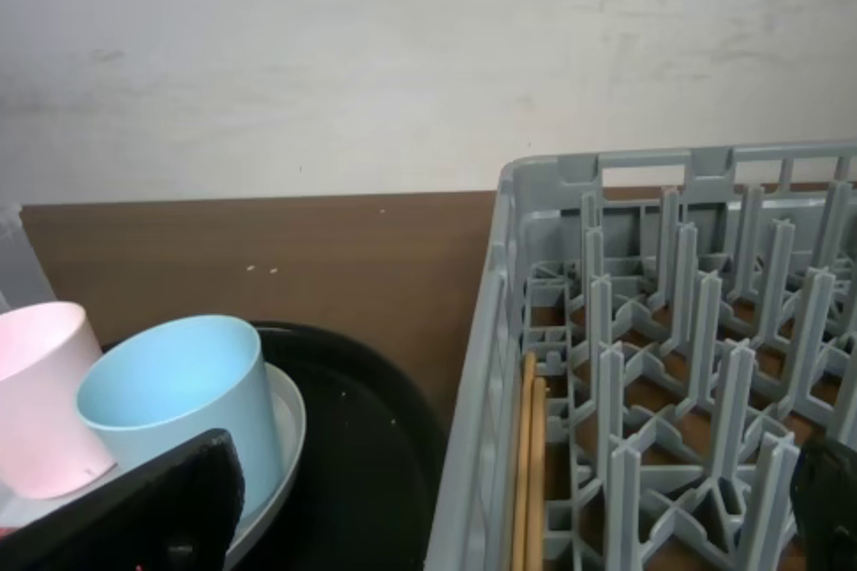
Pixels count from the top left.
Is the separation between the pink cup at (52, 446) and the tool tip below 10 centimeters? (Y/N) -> N
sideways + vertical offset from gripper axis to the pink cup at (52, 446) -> left 0.228 meters, then down 0.134 meters
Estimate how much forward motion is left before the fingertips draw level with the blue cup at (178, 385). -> 0.162 meters
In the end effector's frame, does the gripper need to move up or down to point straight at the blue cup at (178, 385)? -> down
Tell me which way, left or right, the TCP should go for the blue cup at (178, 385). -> left
